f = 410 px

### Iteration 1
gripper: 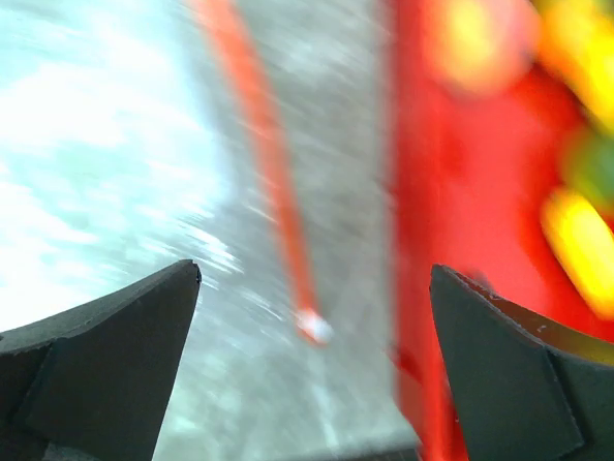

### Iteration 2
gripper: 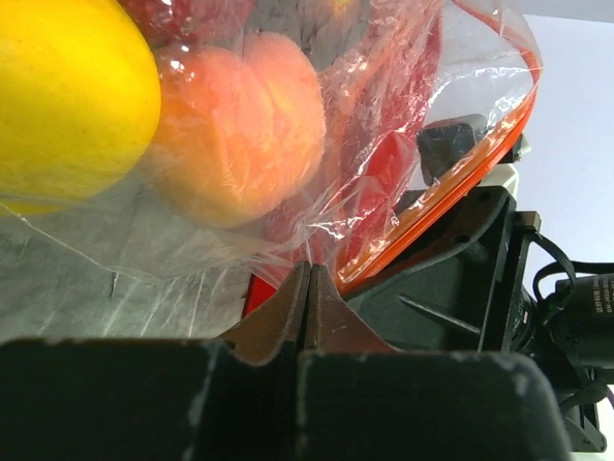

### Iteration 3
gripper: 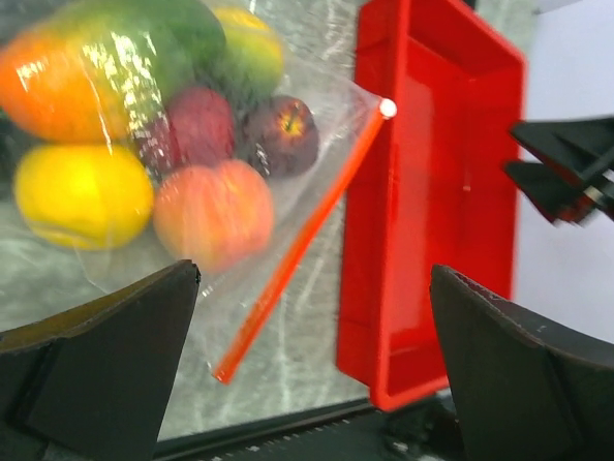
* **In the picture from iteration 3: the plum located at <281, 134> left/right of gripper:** left
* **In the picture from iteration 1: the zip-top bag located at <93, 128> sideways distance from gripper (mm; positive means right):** -141
